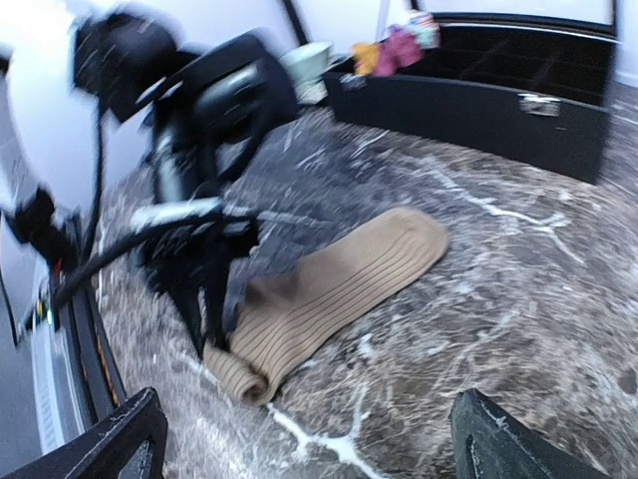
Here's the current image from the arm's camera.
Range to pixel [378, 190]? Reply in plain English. Looks like 33.3 centimetres.
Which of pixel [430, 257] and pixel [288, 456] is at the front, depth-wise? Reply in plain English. Pixel [288, 456] sits closer.
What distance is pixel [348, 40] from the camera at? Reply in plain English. 73.5 centimetres, roughly.
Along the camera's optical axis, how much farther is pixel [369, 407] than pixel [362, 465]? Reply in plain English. About 2.5 centimetres further away.
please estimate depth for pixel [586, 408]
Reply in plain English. Somewhere near 13.2 centimetres.
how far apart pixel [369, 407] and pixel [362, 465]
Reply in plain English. ~3.7 centimetres
